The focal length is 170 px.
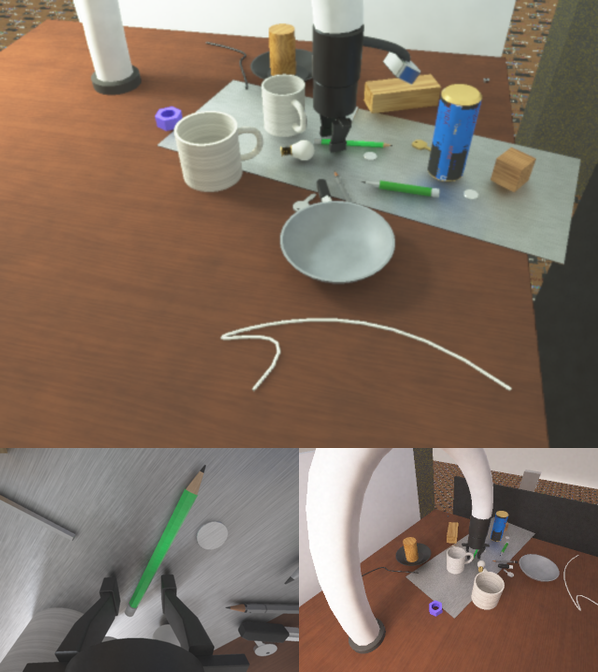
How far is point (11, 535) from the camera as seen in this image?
12.0 centimetres

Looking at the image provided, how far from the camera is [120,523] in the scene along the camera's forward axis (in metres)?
0.12

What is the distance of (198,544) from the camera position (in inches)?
4.85

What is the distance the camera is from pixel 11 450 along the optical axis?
3.68 inches

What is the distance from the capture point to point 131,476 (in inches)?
3.95

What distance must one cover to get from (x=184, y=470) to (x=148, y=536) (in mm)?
46

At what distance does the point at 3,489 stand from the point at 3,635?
15.6 centimetres

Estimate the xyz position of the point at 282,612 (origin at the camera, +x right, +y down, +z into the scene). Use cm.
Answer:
(11.5, 4.5, 14.9)

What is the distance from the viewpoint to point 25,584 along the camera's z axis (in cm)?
14.3

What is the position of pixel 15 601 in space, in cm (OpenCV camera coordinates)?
(-11.9, 3.7, 15.4)

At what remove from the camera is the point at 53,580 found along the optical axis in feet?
0.46

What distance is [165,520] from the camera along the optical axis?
0.11 metres

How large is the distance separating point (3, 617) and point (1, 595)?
0.104 ft

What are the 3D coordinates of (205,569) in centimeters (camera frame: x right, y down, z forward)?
(4.4, 0.7, 13.5)

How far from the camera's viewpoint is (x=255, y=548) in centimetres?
12.5
